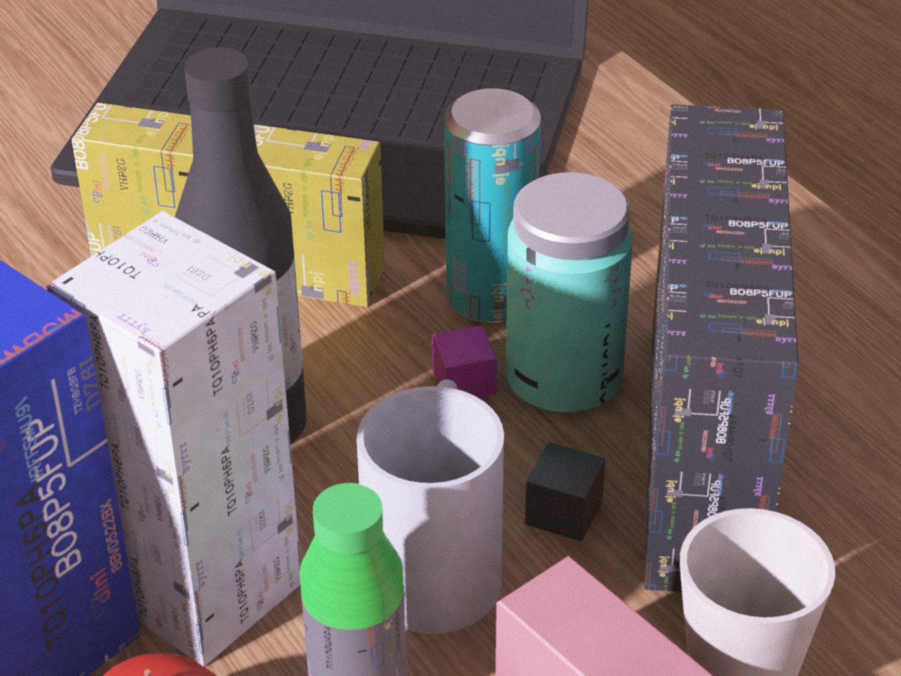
dist the mug at (441,515) to the box at (193,428) - 13 cm
range to the spot at (585,334) - 100 cm
estimated depth of the spot at (65,635) - 88 cm
